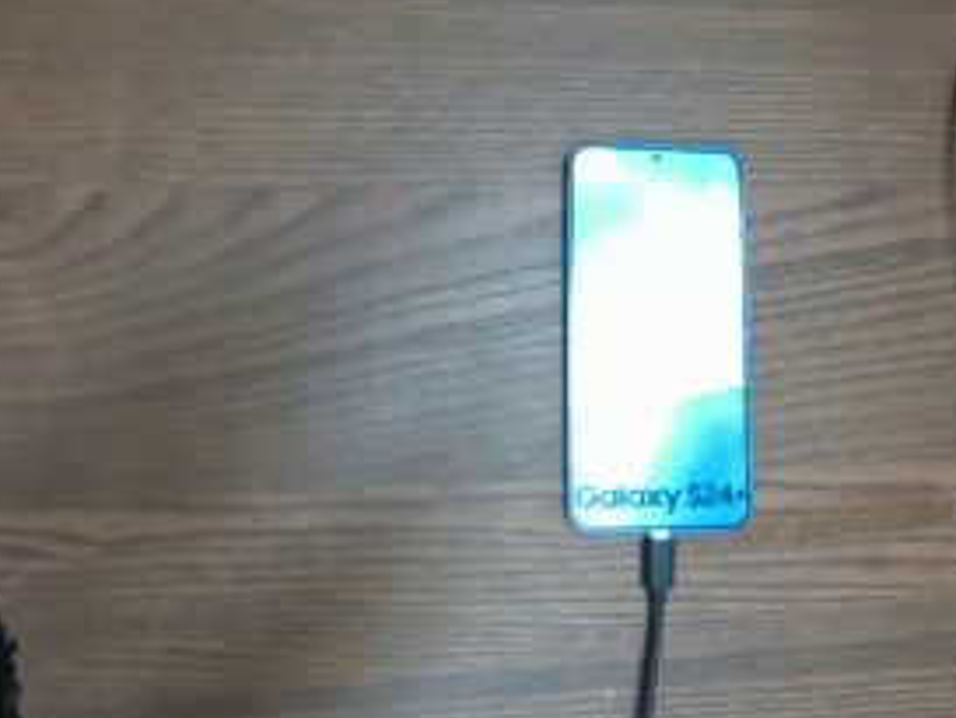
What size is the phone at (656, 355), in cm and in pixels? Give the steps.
Real size ~ 15.7 cm
Opposite edges: (652, 147), (661, 528)
Size in pixels = sqrt((661 - 652)**2 + (528 - 147)**2) = 381 px
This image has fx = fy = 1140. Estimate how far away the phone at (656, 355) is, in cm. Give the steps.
Distance from the camera = focal length * real size / size in pixels = 1140 * 15.7 / 381 = 47.0 cm
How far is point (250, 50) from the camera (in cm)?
46.8
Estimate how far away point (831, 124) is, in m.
0.508
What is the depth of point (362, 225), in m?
0.464
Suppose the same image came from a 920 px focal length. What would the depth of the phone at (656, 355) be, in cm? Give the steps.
Distance from the camera = focal length * real size / size in pixels = 920 * 15.7 / 381 = 37.9 cm
